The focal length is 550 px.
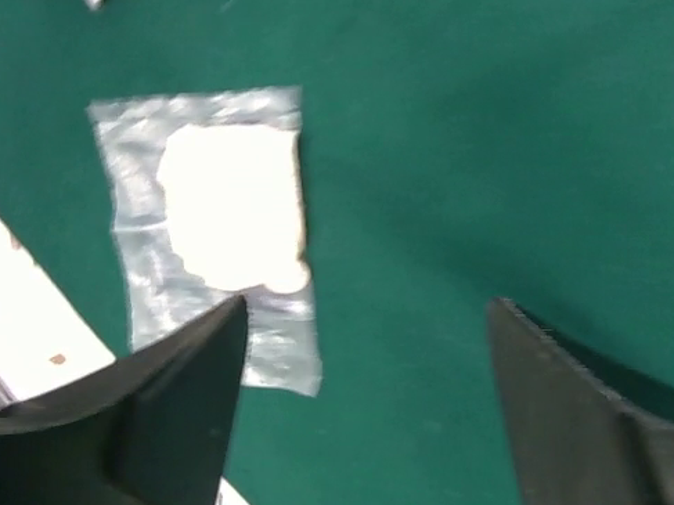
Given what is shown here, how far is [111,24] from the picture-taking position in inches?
9.96

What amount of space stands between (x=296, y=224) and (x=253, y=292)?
0.039 metres

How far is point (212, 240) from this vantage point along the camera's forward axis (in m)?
0.247

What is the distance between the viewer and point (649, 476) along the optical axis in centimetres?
6.2

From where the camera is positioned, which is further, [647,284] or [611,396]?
[647,284]

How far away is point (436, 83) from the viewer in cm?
19.3

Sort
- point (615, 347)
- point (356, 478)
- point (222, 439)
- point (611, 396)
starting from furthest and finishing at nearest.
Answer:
point (356, 478), point (615, 347), point (222, 439), point (611, 396)

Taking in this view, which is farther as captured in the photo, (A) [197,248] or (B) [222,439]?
(A) [197,248]

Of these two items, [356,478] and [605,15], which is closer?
[605,15]

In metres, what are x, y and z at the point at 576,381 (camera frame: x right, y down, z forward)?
(0.039, 0.021, 0.086)

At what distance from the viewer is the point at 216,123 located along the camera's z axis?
23.7cm

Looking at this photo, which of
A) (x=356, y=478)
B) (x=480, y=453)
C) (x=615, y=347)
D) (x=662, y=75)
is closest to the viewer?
(x=662, y=75)

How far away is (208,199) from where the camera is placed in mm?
245

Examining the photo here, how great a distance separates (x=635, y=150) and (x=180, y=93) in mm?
185

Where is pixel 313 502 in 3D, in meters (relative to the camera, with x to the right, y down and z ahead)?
(-0.011, 0.118, 0.258)

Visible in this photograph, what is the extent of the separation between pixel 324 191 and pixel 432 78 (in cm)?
6.2

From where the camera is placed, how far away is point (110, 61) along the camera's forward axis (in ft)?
0.846

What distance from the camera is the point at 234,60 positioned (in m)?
0.228

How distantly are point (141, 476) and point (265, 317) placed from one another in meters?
0.160

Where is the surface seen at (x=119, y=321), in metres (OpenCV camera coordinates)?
(-0.112, 0.036, 0.290)

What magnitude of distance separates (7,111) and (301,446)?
23.2cm

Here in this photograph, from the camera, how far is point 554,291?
18.9 cm

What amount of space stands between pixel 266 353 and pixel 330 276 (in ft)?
0.164
